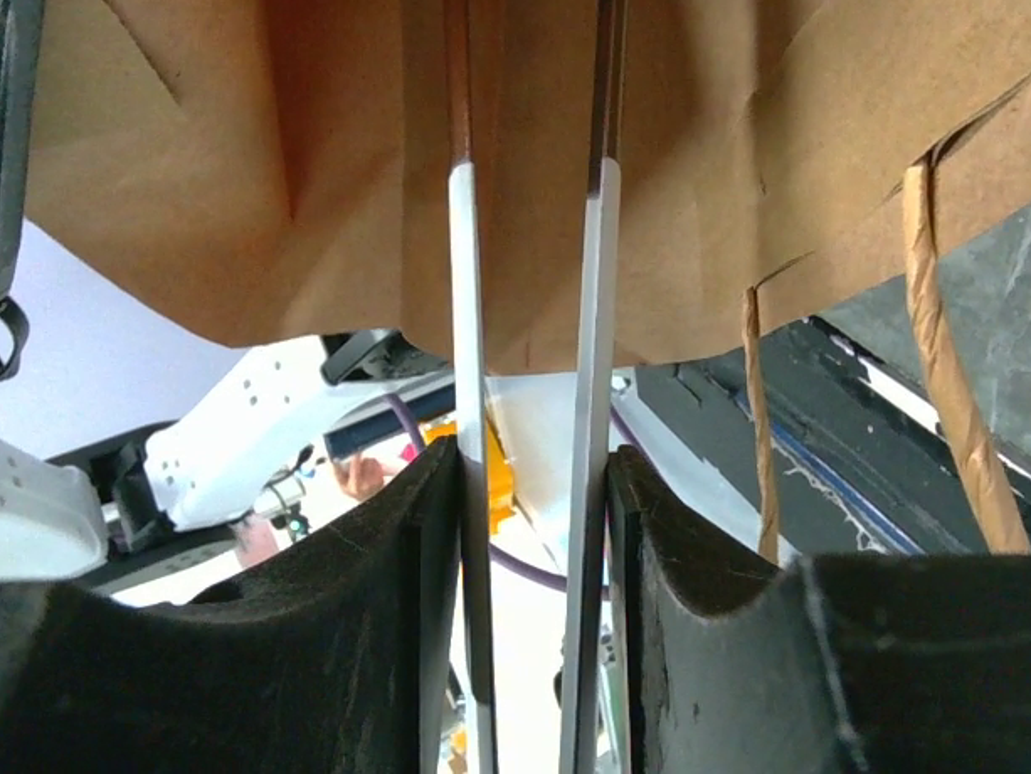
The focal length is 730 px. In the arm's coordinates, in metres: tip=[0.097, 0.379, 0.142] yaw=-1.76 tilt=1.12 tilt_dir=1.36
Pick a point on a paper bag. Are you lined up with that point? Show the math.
Paper bag: at (249, 206)
Going straight down, the gripper lands at: (1005, 273)
Offset right in the picture ≈ -0.087 m
Offset up in the picture ≈ 0.017 m
Picture right, in the arm's axes = (cos(yaw), sin(yaw)) = (cos(-1.76), sin(-1.76)) = (-0.188, -0.982)
Picture up, in the arm's axes = (-sin(yaw), cos(yaw)) = (0.982, -0.188)
Move = offset right × picture right + offset up × picture up = -0.087 × (-0.188, -0.982) + 0.017 × (0.982, -0.188) = (0.033, 0.082) m
Goal = tip + move = (0.097, 0.379) + (0.033, 0.082) = (0.130, 0.461) m
Distance to move = √(0.033² + 0.082²) = 0.088 m
Lined up (within 0.02 m)? 0.088 ≥ 0.02, so no
